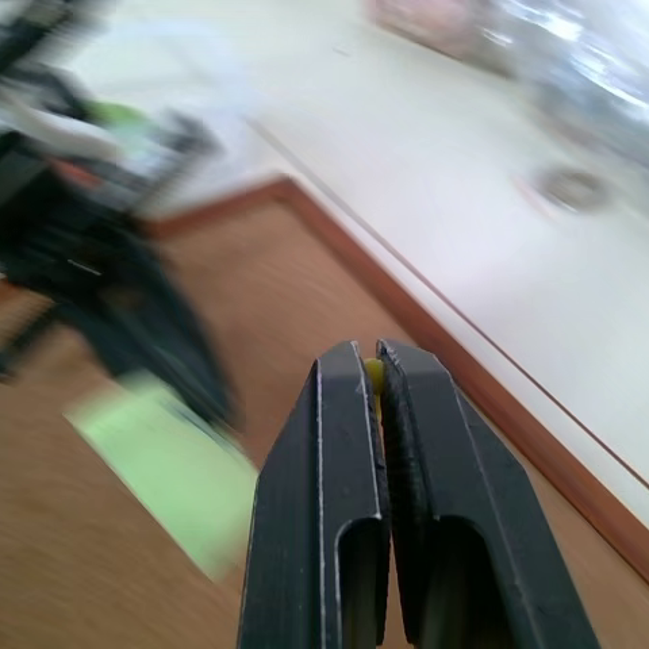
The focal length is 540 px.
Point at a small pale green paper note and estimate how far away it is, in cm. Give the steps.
Pixel: (192, 479)
Opposite edges: (138, 500), (215, 432)
Size in pixels = sqrt((215 - 138)^2 + (500 - 432)^2) = 103 px
Actual size: about 3.0 cm
Distance from the camera = focal length * actual size / size in pixels = 540 * 3.0 / 103 = 15.7 cm
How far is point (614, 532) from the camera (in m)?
0.22
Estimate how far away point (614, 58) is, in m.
0.40
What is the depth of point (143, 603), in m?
0.20
